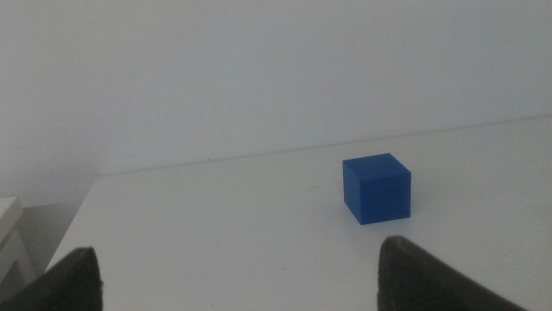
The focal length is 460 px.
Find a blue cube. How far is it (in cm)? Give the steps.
Position in the image: (375, 175)
Edge pixels: (344, 193), (410, 183)
Apparent size = sqrt((410 - 344)^2 + (193 - 183)^2) = 67 px
True size: about 6.4 cm
Depth = focal length * true size / apparent size = 460 * 6.4 / 67 = 43.9 cm
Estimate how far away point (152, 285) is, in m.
0.399
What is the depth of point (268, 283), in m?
0.382
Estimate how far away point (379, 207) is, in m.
0.433
